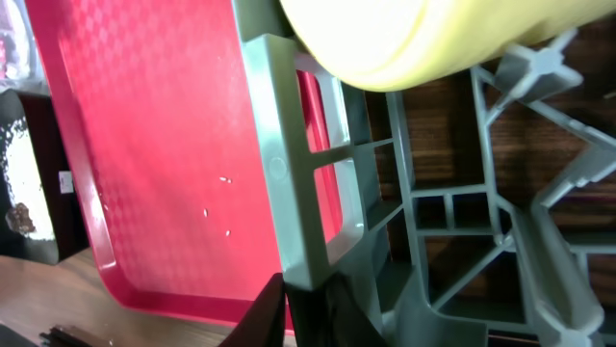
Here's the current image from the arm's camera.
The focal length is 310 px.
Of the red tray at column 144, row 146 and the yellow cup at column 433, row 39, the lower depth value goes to the yellow cup.
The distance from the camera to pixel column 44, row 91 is 33cm.
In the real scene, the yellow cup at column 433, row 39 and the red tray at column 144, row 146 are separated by 27cm, point to point.
